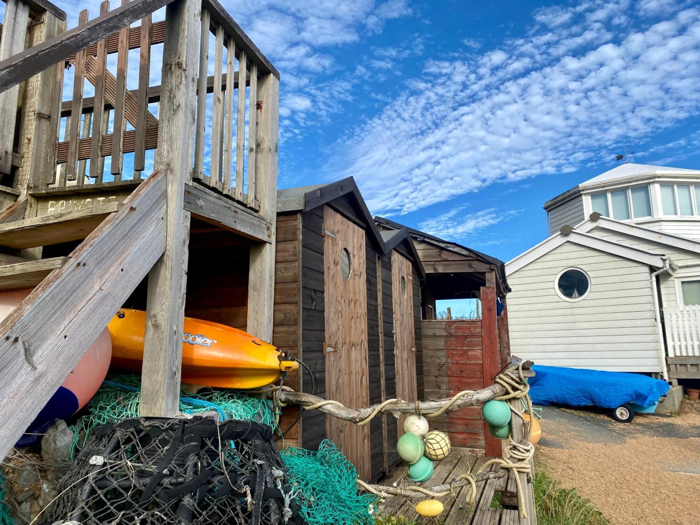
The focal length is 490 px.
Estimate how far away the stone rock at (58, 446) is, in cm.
248.0
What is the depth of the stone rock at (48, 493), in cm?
234.8
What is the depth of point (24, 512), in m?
2.293
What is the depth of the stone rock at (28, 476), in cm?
234.4
